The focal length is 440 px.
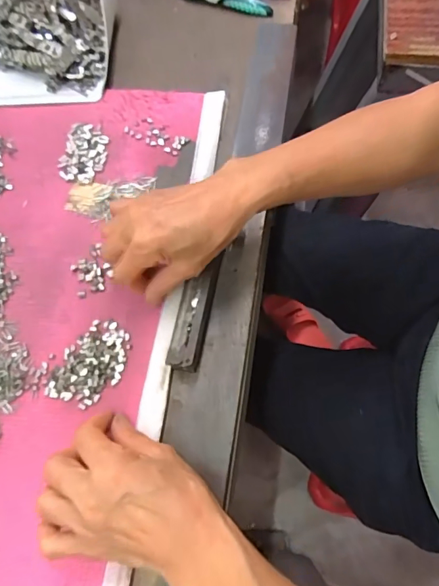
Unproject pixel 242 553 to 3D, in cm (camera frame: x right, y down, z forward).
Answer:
(1.6, 16.0, 27.9)

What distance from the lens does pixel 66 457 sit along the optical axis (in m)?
0.322

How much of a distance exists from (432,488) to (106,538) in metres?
0.308

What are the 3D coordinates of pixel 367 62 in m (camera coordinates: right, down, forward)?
(0.300, -0.463, 0.845)

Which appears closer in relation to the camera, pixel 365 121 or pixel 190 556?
pixel 190 556

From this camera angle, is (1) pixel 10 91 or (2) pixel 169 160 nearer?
(2) pixel 169 160

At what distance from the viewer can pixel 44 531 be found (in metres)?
0.306

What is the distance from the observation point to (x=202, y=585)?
27.3cm

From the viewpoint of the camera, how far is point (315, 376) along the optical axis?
1.933 feet

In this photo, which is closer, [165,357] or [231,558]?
[231,558]

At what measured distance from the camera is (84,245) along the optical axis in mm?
430

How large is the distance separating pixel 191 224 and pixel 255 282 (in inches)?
4.07

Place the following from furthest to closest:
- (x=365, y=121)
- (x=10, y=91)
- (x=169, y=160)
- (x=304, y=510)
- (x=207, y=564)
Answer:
1. (x=304, y=510)
2. (x=10, y=91)
3. (x=169, y=160)
4. (x=365, y=121)
5. (x=207, y=564)

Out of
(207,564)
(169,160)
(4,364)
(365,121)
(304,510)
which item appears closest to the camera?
(207,564)

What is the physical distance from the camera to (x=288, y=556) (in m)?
0.917

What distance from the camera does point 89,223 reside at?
43.9cm

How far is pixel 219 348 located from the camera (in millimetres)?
393

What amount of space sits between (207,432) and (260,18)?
477 millimetres

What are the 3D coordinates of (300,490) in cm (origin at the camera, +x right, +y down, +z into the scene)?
(18.1, 42.3, 95.7)

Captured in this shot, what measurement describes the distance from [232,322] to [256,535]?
74.2 centimetres

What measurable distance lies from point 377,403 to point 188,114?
393mm

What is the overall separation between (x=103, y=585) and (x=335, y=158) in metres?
0.357

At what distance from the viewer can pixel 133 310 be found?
402mm
